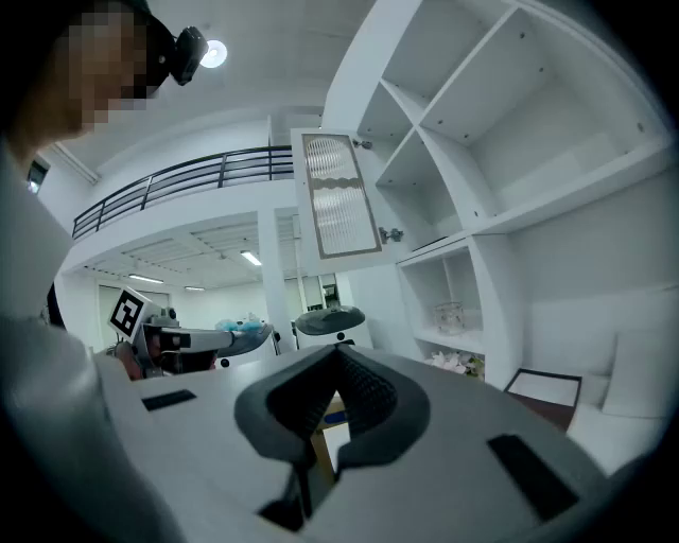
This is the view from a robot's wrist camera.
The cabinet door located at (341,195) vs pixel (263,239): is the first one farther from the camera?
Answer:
nope
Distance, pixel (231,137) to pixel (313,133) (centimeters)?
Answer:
Straight line: 316.0 centimeters.
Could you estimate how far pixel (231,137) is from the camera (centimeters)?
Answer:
That's 219.6 centimeters.
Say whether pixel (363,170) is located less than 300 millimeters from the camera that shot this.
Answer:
nope
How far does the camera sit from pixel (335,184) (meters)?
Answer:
Maybe 0.543 meters.
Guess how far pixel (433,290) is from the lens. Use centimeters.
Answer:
Depth: 53.7 centimeters.
